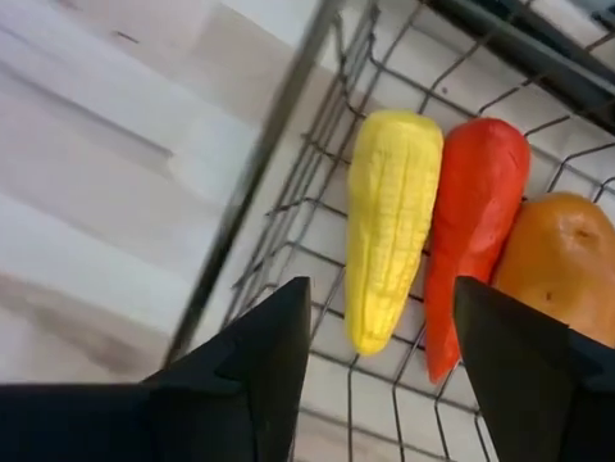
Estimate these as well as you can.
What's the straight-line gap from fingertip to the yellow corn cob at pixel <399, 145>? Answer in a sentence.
The gap between the jaw tips and the yellow corn cob at pixel <399, 145> is about 3.6 inches.
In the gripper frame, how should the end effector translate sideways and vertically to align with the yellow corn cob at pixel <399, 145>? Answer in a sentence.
The in-plane displacement from the gripper axis to the yellow corn cob at pixel <399, 145> amounts to 0.3 inches right and 1.0 inches up.
